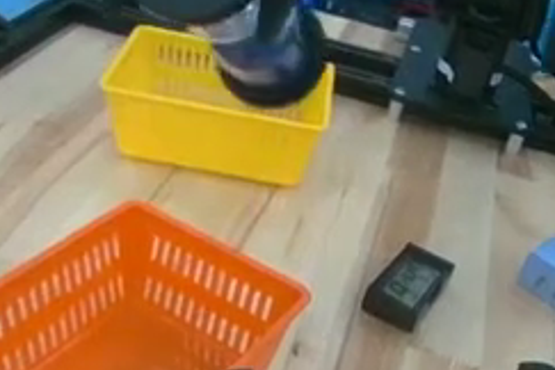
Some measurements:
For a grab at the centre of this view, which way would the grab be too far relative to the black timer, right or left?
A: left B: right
A
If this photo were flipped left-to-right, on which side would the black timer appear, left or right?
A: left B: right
A
